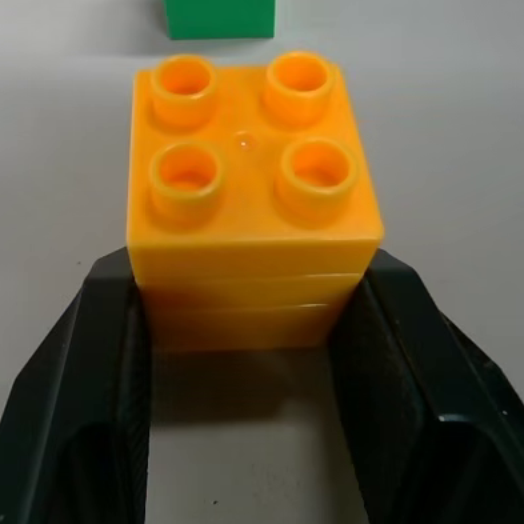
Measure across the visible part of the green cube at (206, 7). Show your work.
Actual size ≈ 2.9 cm
Endpoints: (166, 9), (274, 6)
Size in pixels = sqrt((274 - 166)^2 + (9 - 6)^2) = 108 px
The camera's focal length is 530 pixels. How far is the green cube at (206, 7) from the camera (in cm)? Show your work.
Distance = focal length * actual size / size in pixels = 530 * 2.9 / 108 = 14.2 cm
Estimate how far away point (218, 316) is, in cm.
8.4
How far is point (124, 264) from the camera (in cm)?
8.2
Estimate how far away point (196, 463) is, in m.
0.078
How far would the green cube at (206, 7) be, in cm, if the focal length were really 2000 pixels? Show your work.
Distance = focal length * actual size / size in pixels = 2000 * 2.9 / 108 = 53.7 cm
